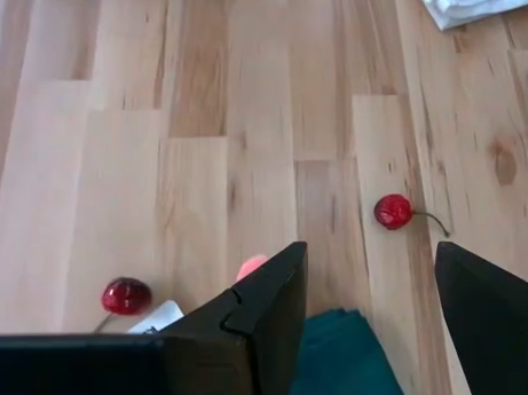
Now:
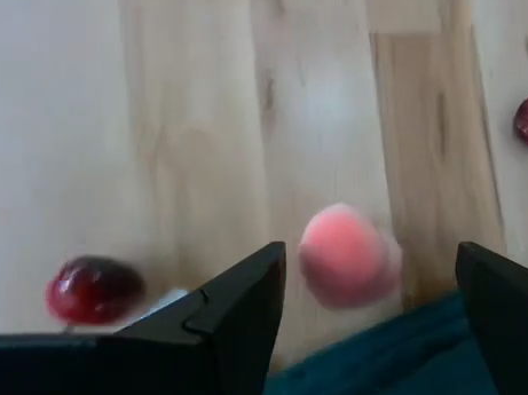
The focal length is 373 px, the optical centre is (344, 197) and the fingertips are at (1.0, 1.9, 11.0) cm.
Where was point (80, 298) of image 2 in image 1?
[118, 298]
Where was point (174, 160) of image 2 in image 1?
[177, 228]
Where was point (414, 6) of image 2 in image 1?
[321, 145]
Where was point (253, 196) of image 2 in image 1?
[218, 249]
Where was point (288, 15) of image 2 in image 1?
[248, 150]
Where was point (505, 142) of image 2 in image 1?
[371, 224]
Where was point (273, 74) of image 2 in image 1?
[236, 183]
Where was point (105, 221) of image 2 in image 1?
[134, 260]
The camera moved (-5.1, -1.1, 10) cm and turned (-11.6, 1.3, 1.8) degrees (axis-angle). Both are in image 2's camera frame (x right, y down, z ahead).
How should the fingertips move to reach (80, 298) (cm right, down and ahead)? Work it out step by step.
In image 1: (118, 298)
Lens distortion: small
Without the rotation = (118, 298) rotated by (11.6, -1.3, -1.8) degrees = (117, 228)
Disparity in y = 228 − 298 = -70 px
Pixels from centre = 228 − 197 = 31 px
Depth = (focal length × move down − pixels from centre × move ahead) ÷ disparity = (373 × (-1.1) − 31 × 10) ÷ (-70) = (-410.3 − 310) ÷ (-70) = -720.3 ÷ (-70) = 10.3 cm
Right of the camera = (x − centre x) × depth ÷ focal length = (80 − 344) × 10.3 ÷ 373 = -7.3 cm
Down from the camera = (y − centre y) × depth ÷ focal length = (298 − 197) × 10.3 ÷ 373 = 2.8 cm
Offset = (right, down, depth) − fingertips = (-7.3, 2.8, 10.3) − (1.0, 1.9, 11.0) = (-8.3, 0.9, -0.7) cm
Between the fingers? no
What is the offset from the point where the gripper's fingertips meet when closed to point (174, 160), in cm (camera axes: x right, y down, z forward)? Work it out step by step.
In image 1: (177, 228)
Lens distortion: small
Without the rotation = (177, 228) rotated by (11.6, -1.3, -1.8) degrees = (166, 158)
Disparity in x = 166 − 174 = -8 px, too small to triangulate
Estimated depth ≈ 12.9 cm
Right of the camera = (x − centre x) × depth ÷ focal length = (174 − 344) × 12.9 ÷ 373 = -5.9 cm
Down from the camera = (y − centre y) × depth ÷ focal length = (160 − 197) × 12.9 ÷ 373 = -1.3 cm
Offset = (right, down, depth) − fingertips = (-5.9, -1.3, 12.9) − (1.0, 1.9, 11.0) = (-6.9, -3.2, 1.9) cm
Between the fingers? no
